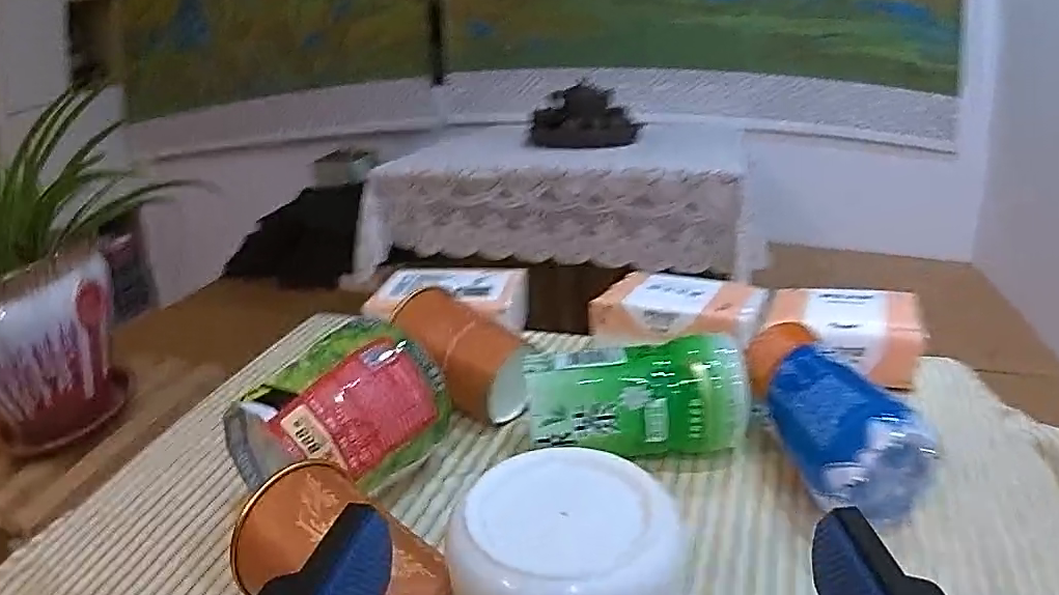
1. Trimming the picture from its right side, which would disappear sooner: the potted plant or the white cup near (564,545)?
the white cup
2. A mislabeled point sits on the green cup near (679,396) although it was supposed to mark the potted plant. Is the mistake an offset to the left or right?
right
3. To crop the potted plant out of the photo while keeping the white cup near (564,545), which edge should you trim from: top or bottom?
top
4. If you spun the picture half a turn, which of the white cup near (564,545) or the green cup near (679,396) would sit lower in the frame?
the green cup
